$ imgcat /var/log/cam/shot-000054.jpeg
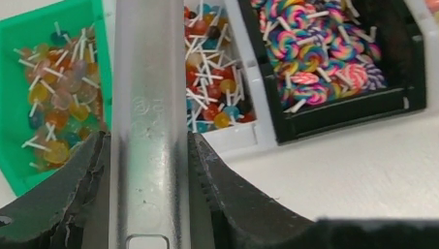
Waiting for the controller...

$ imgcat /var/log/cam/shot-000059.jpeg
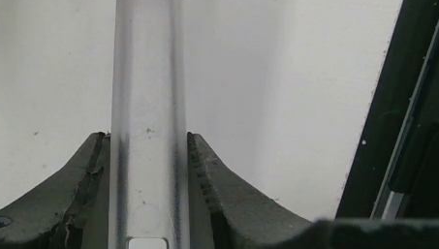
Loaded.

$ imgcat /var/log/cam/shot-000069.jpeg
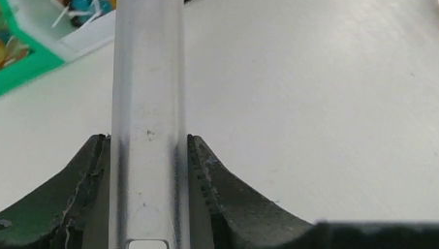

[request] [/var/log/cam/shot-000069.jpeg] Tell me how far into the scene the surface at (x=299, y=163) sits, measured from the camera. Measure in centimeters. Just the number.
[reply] 41
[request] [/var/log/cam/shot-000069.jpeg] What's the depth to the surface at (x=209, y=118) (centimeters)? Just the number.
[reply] 41
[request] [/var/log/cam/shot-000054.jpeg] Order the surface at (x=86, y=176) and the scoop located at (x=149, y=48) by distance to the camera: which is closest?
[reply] surface at (x=86, y=176)
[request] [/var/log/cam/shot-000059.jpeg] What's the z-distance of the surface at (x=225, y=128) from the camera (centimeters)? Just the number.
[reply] 36
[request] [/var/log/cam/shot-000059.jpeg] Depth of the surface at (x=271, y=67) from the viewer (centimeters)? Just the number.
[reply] 33
